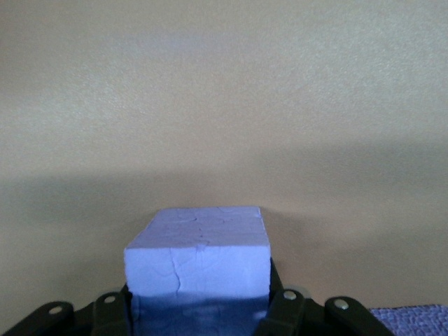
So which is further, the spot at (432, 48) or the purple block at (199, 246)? spot at (432, 48)
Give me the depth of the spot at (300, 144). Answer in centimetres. 15.7
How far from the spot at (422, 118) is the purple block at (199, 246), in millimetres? 143
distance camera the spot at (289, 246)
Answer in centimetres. 16.7
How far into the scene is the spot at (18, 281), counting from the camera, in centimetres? 18.0
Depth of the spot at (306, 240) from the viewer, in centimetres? 16.6
